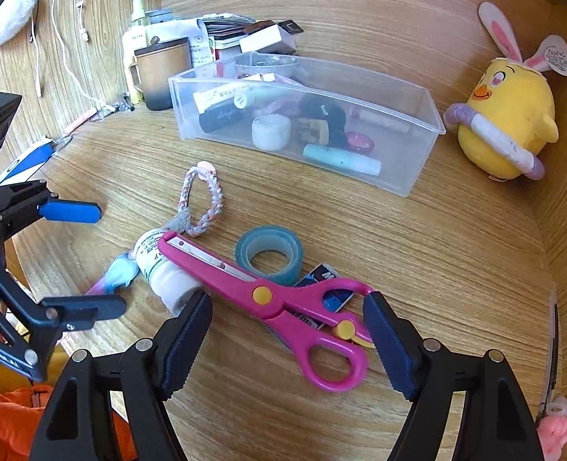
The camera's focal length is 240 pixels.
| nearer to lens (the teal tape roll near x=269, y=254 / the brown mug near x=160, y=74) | the teal tape roll |
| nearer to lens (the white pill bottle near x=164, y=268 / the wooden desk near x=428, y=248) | the white pill bottle |
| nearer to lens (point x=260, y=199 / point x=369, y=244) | point x=369, y=244 |
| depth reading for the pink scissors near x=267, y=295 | 11.0 centimeters |
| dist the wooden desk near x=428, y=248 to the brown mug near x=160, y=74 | 39.9 centimeters |
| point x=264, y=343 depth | 11.7 centimeters |
